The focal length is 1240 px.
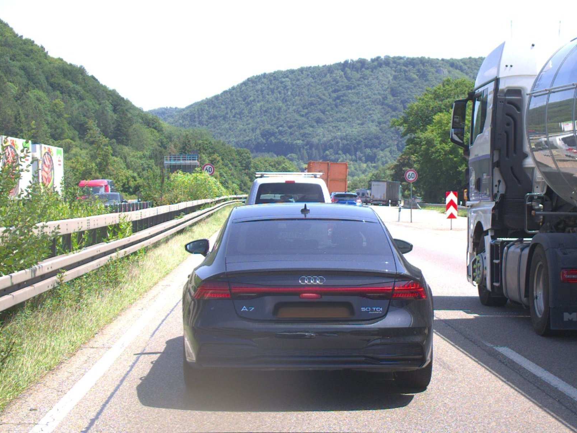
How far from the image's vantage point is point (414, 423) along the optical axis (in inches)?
315

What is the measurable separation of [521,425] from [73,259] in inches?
299

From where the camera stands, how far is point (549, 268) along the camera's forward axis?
42.8ft

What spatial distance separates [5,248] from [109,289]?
389cm

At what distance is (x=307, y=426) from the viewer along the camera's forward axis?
26.1 feet

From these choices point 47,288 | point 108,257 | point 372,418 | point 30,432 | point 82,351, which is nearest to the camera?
point 30,432

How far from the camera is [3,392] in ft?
27.9

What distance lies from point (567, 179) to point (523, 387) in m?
4.91

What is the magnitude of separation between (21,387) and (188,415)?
141 centimetres

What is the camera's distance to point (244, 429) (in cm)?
786

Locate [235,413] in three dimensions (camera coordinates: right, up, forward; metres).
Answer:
(-0.36, -1.32, 8.35)

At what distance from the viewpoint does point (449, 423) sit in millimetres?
8085

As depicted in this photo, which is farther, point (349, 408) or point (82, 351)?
point (82, 351)

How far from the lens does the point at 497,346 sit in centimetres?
1208

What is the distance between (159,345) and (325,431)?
14.2 feet

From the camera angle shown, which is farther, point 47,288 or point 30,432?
point 47,288

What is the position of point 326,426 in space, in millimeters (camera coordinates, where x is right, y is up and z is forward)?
(243, -1334, 7909)

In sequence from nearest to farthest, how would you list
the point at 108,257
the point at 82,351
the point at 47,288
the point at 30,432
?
the point at 30,432 < the point at 82,351 < the point at 47,288 < the point at 108,257

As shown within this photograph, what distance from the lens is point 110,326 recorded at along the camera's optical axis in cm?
1344

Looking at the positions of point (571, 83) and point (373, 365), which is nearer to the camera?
point (373, 365)

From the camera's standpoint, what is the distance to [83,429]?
773 cm

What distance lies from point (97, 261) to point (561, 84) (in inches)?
266

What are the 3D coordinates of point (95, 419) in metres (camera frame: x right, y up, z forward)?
(-1.26, -1.32, 8.10)
